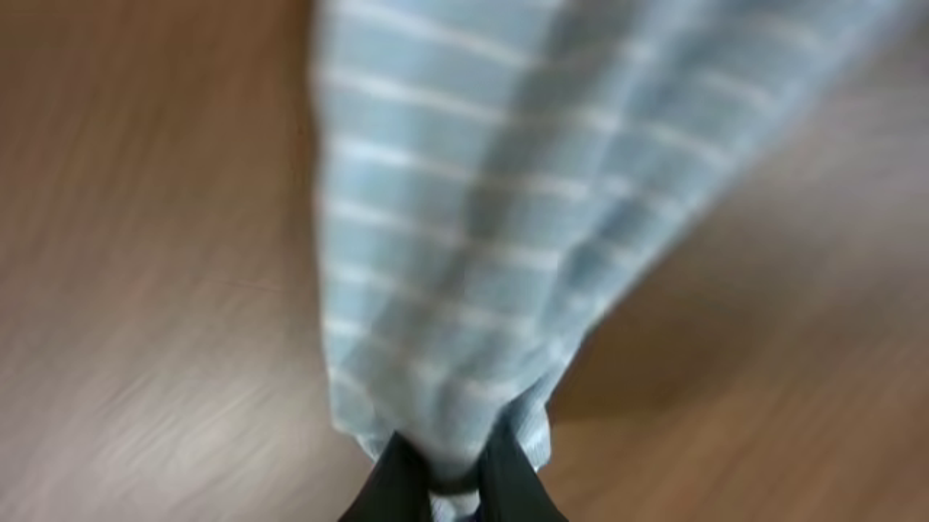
**move needed by the fingertips to reach the striped cloth @ x=543, y=123, gripper frame
In inches, please.**
0.6 in right, 2.3 in up and 0.6 in forward

